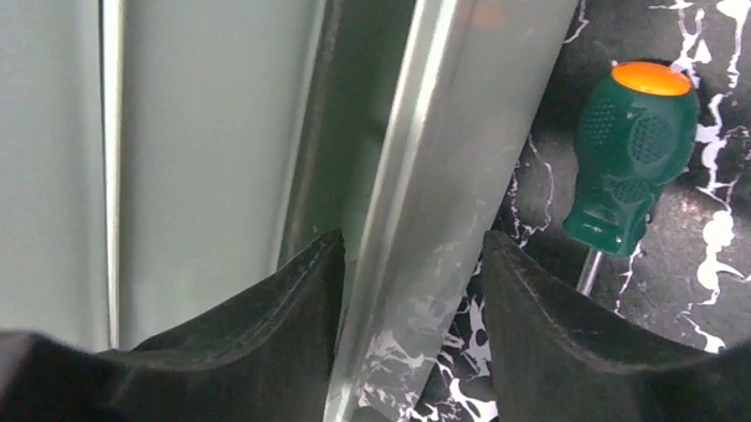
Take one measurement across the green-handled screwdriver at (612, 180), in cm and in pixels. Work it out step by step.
Physical span ≈ 6.1 cm
Edge pixels: (582, 242), (668, 69)
Apparent span = √((668 − 582)² + (242 − 69)²) = 193 px
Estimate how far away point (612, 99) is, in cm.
15.4
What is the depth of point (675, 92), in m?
0.148
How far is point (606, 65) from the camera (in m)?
0.182
